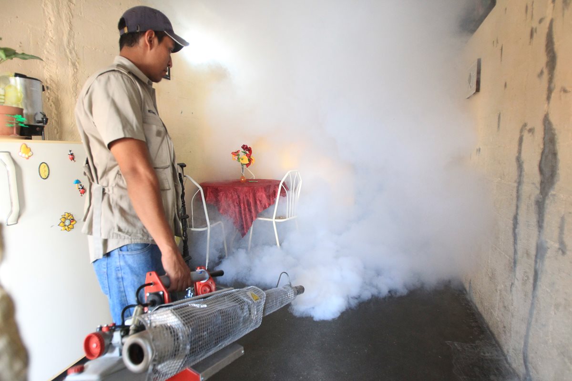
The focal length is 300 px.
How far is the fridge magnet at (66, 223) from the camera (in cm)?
155.0
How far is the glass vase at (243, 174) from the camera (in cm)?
345.5
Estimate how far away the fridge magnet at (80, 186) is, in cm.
161.3
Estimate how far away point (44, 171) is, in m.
1.448
